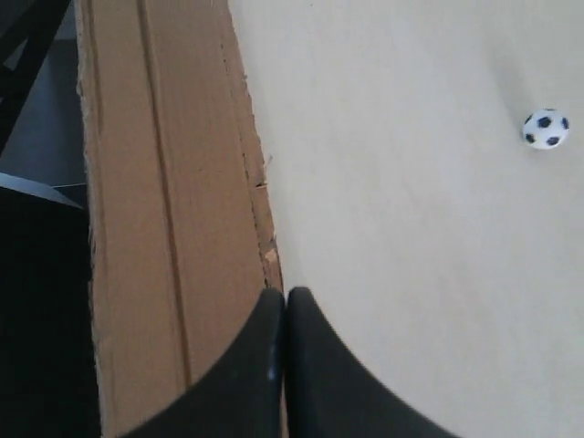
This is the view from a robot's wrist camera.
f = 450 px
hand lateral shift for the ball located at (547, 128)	Right: 0.25 m.
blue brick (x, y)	No blue brick in view.
